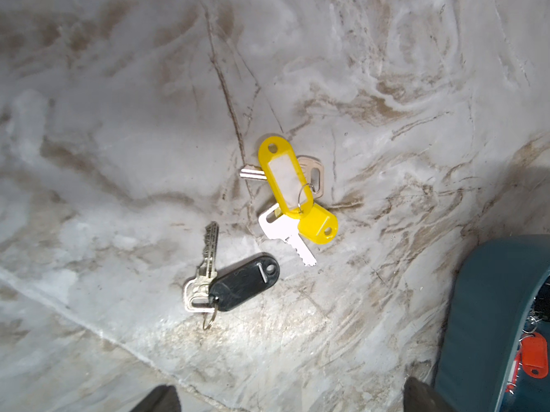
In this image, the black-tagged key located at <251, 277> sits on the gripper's left.
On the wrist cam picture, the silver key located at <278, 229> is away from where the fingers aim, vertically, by 0.5 inches up.
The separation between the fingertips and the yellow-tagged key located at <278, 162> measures 4.6 inches.
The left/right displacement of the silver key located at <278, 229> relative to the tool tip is 0.4 inches left.
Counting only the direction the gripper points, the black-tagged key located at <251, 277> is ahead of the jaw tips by 3.5 inches.
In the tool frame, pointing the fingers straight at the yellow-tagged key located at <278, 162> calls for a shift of 0.3 inches left and 2.0 inches up.
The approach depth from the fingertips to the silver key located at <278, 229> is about 4.0 inches.
